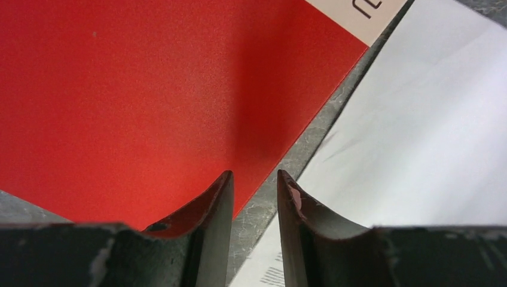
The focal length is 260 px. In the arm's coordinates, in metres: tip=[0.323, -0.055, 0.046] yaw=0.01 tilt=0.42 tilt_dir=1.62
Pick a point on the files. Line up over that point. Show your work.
Files: pixel (418, 132)
Where the gripper would land: (254, 163)
Error right in the image ≈ 0.111 m
Error up in the image ≈ 0.012 m
Image right, in the arm's axes = (cos(yaw), sin(yaw)) = (cos(0.01), sin(0.01)) = (1.000, 0.010)
Image up, in the arm's axes = (-sin(yaw), cos(yaw)) = (-0.010, 1.000)
Move = error right · image right + error up · image up = 0.111 · (1.000, 0.010) + 0.012 · (-0.010, 1.000) = (0.111, 0.013) m
Goal = tip + move = (0.323, -0.055) + (0.111, 0.013) = (0.434, -0.042) m
Distance to move = √(0.111² + 0.013²) = 0.112 m
Lined up to begin with (within 0.02 m)? 0.112 ≥ 0.02, so no
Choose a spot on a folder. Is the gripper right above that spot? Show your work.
Folder: pixel (131, 89)
Where the gripper would land: (254, 163)
Error right in the image ≈ -0.070 m
Error up in the image ≈ 0.046 m
Image right, in the arm's axes = (cos(yaw), sin(yaw)) = (cos(0.01), sin(0.01)) = (1.000, 0.010)
Image up, in the arm's axes = (-sin(yaw), cos(yaw)) = (-0.010, 1.000)
Move = error right · image right + error up · image up = -0.070 · (1.000, 0.010) + 0.046 · (-0.010, 1.000) = (-0.070, 0.045) m
Goal = tip + move = (0.323, -0.055) + (-0.070, 0.045) = (0.253, -0.010) m
Distance to move = √((-0.070)² + 0.045²) = 0.083 m
Lined up (within 0.02 m)? 0.083 ≥ 0.02, so no
